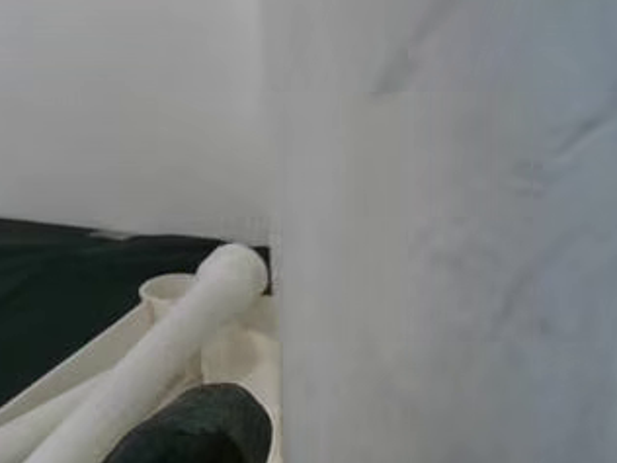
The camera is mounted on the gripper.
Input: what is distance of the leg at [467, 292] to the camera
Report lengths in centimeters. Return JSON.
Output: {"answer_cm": 6.4}
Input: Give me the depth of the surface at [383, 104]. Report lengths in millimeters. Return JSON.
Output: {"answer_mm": 65}
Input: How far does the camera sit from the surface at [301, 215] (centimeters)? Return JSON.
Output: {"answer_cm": 7.2}
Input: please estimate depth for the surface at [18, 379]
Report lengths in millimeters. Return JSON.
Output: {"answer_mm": 556}
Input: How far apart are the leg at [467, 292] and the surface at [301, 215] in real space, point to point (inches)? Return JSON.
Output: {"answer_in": 0.7}
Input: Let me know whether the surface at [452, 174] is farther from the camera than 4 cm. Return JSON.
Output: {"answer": true}
